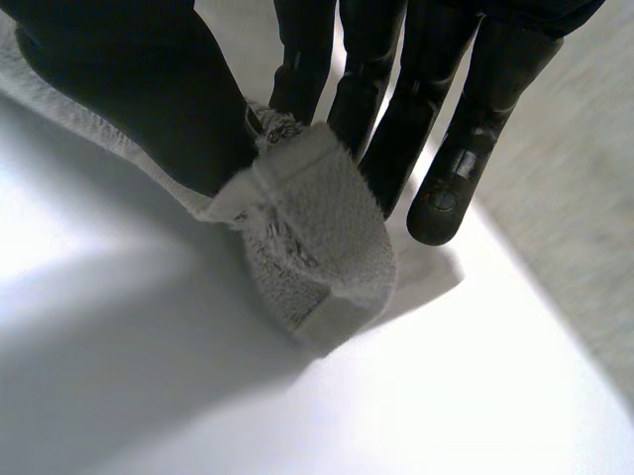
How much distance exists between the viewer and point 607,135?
1.610ft

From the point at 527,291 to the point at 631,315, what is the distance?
143 mm

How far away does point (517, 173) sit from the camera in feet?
1.83

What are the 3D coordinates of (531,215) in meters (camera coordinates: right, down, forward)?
(0.314, -0.027, 0.558)

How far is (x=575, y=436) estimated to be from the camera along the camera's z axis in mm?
369

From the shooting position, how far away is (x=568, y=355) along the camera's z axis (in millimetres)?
478

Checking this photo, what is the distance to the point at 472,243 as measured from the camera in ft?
1.58

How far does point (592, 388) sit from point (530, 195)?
10.25 inches

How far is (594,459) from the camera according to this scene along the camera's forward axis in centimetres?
37.4

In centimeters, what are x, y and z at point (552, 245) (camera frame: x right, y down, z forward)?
(33.9, 1.7, 55.1)

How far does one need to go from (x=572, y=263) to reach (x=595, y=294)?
0.05 metres

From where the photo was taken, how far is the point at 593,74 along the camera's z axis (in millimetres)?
487

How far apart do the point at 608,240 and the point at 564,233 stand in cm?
5.1

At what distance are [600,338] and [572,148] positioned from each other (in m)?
0.27

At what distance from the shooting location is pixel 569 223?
53.3cm

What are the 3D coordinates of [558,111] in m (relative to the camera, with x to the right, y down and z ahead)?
(0.326, -0.164, 0.515)

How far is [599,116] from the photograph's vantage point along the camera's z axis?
0.49m
